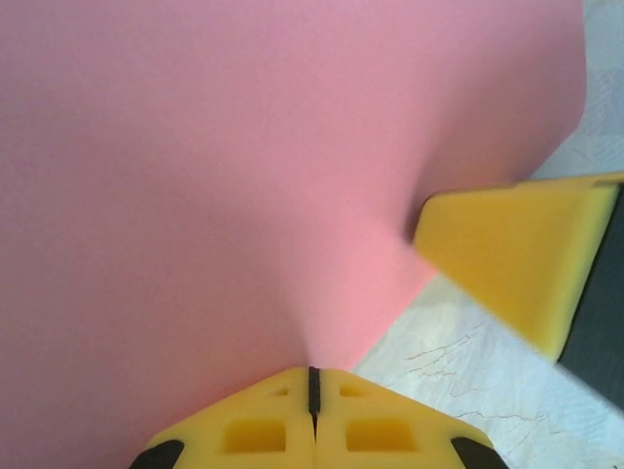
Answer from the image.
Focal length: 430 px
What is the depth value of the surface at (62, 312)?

6.1 cm

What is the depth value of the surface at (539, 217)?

8.1 cm

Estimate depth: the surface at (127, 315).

6.6 cm

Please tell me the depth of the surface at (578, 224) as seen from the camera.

7.6 cm

